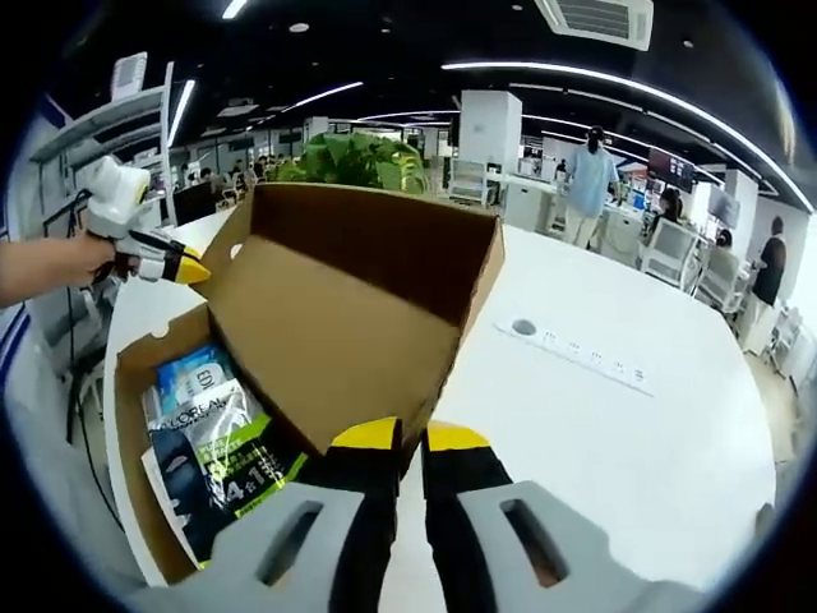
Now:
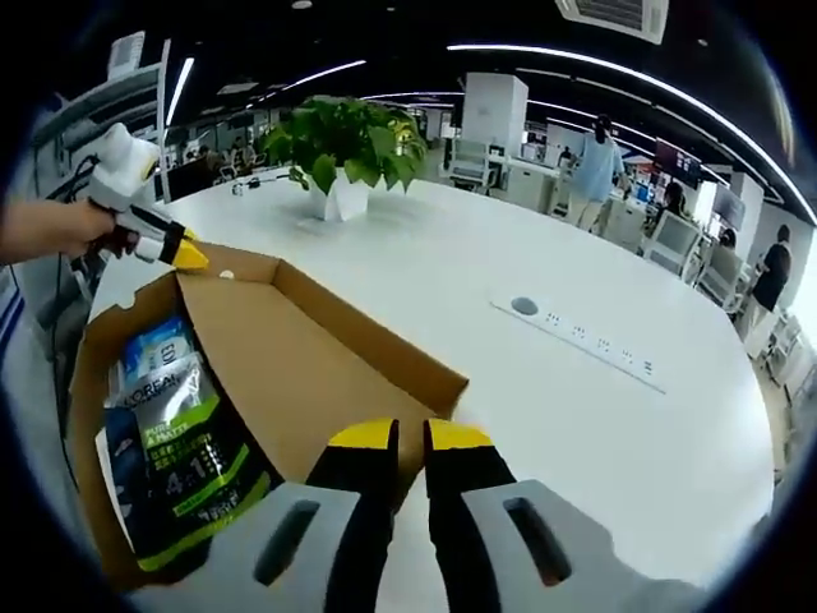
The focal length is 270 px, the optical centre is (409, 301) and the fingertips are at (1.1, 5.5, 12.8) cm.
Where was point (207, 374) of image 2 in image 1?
[253, 397]
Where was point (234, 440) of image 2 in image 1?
[291, 450]
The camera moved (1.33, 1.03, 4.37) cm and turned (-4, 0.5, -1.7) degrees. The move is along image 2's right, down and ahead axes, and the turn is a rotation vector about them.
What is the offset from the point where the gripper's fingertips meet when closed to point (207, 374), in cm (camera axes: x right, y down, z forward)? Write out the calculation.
Match in image 1: (253, 397)
Lens distortion: too large to triangulate
Depth by eye ≈ 16.0 cm
Right of the camera ≈ -15.7 cm
Down from the camera ≈ 5.7 cm
From the fingertips = (right, down, depth) - fingertips = (-15.7, 5.7, 16.0) - (1.1, 5.5, 12.8) = (-16.8, 0.2, 3.2) cm
Between the fingers? no
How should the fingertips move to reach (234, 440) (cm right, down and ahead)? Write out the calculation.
Match in image 1: (291, 450)
Lens distortion: too large to triangulate
Depth by eye ≈ 11.7 cm
Right of the camera ≈ -10.2 cm
Down from the camera ≈ 8.0 cm
From the fingertips = (right, down, depth) - fingertips = (-10.2, 8.0, 11.7) - (1.1, 5.5, 12.8) = (-11.3, 2.5, -1.1) cm
Between the fingers? no
